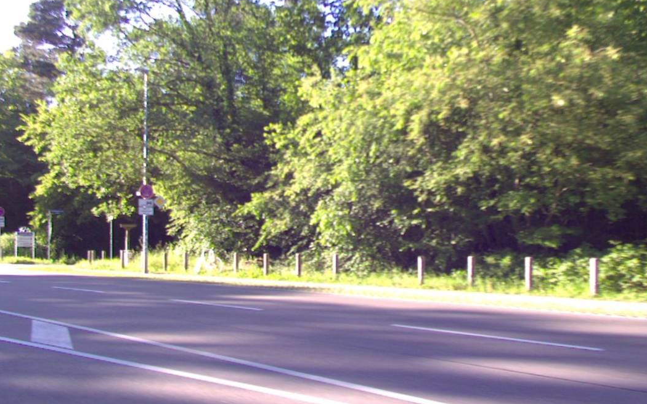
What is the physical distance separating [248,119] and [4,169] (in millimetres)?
25496

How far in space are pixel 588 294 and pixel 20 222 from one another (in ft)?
153

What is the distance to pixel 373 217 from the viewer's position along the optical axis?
1950 centimetres

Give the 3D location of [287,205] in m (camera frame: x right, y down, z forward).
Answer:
(-1.25, 0.13, 21.67)

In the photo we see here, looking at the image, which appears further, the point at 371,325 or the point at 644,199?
the point at 644,199

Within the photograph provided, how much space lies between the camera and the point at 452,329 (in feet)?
29.6

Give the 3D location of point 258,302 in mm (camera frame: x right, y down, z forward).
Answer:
(-1439, 2168, 13593)

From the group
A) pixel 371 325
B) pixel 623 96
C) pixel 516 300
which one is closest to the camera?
pixel 371 325

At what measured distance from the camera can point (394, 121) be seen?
18045mm

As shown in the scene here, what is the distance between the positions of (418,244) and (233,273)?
7.89m

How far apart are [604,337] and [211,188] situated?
23.9 metres

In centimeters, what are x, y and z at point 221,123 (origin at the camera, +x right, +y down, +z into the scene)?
(-490, -366, 2992)

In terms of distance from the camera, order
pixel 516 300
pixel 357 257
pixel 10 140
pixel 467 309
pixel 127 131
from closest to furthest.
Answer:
pixel 467 309 → pixel 516 300 → pixel 357 257 → pixel 127 131 → pixel 10 140

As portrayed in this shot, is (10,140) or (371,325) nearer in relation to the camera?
(371,325)

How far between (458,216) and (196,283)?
907 cm

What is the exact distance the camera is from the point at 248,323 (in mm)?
10155

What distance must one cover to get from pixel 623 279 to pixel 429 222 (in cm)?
561

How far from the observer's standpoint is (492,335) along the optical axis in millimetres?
8424

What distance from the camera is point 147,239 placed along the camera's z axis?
52.7 meters

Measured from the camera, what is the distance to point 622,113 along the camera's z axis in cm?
1535

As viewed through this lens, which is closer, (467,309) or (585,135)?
(467,309)

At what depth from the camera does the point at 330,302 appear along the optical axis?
43.4 ft

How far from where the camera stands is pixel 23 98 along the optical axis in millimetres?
57642
